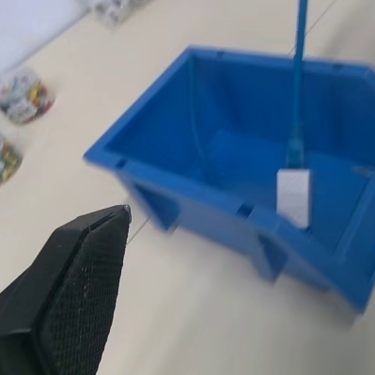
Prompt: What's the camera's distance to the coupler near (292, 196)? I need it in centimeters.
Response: Depth: 24 centimeters.

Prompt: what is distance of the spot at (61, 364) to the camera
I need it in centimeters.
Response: I'd say 6 centimeters.

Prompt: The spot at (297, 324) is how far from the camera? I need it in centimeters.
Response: I'd estimate 22 centimeters.

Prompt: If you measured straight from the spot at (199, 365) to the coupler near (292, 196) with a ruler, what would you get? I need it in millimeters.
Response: roughly 122 millimeters

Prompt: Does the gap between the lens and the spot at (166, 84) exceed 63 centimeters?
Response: nope

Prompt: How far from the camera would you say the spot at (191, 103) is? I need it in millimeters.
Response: The depth is 303 millimeters.

